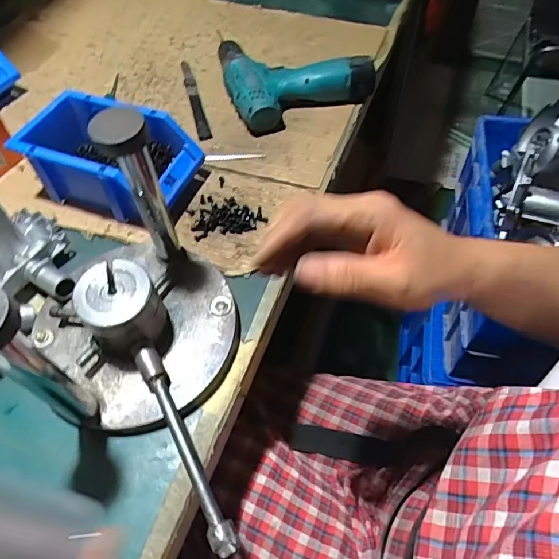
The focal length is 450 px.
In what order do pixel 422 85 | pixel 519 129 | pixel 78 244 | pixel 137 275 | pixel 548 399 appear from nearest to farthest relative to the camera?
pixel 548 399
pixel 137 275
pixel 78 244
pixel 519 129
pixel 422 85

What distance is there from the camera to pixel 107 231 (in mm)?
520

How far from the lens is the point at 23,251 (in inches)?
18.80

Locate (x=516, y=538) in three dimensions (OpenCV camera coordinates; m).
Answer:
(0.118, 0.129, 0.226)

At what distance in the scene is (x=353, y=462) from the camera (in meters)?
0.54

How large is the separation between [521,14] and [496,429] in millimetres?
1579

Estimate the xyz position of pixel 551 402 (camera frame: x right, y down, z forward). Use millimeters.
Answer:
(162, 73, 272)

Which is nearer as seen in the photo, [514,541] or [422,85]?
[514,541]

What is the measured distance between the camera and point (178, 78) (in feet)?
2.16

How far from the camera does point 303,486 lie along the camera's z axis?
1.590 ft

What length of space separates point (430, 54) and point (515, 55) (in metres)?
0.38

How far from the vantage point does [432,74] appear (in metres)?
1.45

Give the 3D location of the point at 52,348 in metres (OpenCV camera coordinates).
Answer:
(-0.214, 0.065, 0.429)

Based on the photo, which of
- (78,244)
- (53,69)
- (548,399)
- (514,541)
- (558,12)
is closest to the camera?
(514,541)

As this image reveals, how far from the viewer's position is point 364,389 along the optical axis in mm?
586

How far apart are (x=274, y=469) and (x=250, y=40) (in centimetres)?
59.5

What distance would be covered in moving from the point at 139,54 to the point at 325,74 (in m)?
0.30

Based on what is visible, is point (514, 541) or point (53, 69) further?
point (53, 69)

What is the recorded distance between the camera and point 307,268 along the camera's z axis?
0.876 ft

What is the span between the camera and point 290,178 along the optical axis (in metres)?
0.56

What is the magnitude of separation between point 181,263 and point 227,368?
0.12 meters

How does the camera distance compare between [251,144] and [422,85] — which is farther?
[422,85]

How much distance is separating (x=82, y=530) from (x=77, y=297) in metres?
0.23
